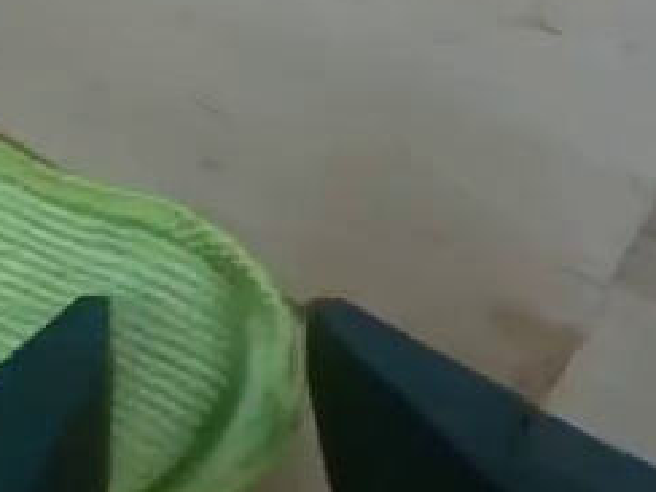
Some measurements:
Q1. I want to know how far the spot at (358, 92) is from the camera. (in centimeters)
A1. 12.6 cm.

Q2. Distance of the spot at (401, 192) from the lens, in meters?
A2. 0.125 m.

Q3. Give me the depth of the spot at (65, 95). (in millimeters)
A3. 128 mm.

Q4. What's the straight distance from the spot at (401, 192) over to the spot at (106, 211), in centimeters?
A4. 4.1 cm.

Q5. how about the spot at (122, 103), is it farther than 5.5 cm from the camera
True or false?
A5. True.

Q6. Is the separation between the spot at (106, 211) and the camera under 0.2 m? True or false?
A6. True.

